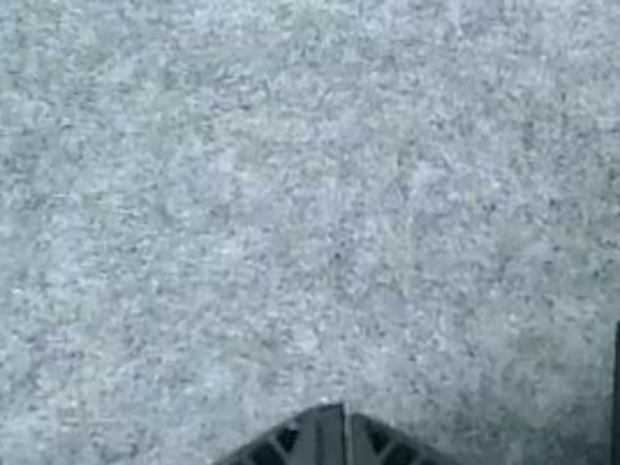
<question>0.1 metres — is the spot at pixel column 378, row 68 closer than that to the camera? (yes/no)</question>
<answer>No</answer>
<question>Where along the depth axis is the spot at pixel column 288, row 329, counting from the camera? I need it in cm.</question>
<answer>14.8 centimetres or so.</answer>
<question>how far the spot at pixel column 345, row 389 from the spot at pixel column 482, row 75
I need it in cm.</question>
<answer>5.4 centimetres or so.</answer>
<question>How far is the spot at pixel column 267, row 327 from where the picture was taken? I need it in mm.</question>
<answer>148 millimetres or so.</answer>
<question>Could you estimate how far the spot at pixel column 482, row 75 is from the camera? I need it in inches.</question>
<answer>Around 6.4 inches.</answer>
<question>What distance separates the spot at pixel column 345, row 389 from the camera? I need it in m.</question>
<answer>It's roughly 0.145 metres from the lens.</answer>
